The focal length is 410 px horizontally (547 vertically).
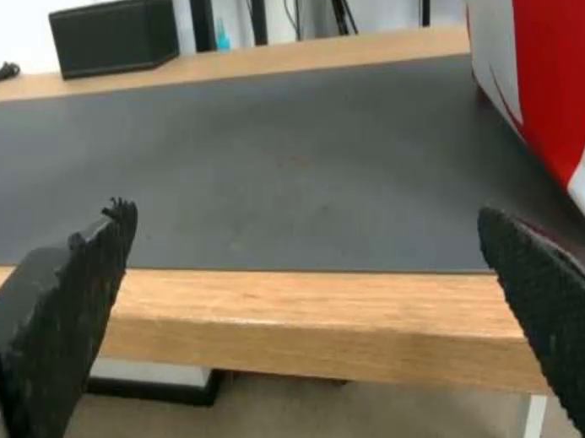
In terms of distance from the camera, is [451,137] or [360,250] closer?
[360,250]

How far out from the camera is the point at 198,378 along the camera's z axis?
1.196m

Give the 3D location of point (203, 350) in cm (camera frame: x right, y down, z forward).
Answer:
(-5.0, 5.6, 23.1)

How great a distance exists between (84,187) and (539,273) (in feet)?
1.145

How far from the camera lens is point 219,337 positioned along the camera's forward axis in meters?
0.224

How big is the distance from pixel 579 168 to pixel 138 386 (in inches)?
50.33

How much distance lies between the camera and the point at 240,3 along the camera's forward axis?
5.106ft

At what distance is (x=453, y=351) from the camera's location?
201 mm

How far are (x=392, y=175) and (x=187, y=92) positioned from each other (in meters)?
0.367

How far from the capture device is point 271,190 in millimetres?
310

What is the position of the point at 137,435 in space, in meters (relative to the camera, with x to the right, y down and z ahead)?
(-0.440, 0.462, 1.155)

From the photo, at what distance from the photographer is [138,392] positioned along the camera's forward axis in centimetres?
125.0

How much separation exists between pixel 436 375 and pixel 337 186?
0.129 meters

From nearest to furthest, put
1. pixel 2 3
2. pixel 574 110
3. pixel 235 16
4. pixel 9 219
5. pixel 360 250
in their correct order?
1. pixel 574 110
2. pixel 360 250
3. pixel 9 219
4. pixel 2 3
5. pixel 235 16

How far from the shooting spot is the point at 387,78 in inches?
19.91

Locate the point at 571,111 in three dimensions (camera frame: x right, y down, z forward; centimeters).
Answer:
(13.3, -3.9, 20.2)

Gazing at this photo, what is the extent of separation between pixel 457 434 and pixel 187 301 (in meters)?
1.029

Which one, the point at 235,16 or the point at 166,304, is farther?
the point at 235,16

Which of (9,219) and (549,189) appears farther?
(9,219)

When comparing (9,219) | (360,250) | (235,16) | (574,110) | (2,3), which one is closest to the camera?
(574,110)

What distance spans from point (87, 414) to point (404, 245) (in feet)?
4.226

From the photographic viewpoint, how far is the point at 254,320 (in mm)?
217

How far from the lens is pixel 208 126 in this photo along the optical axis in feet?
1.466
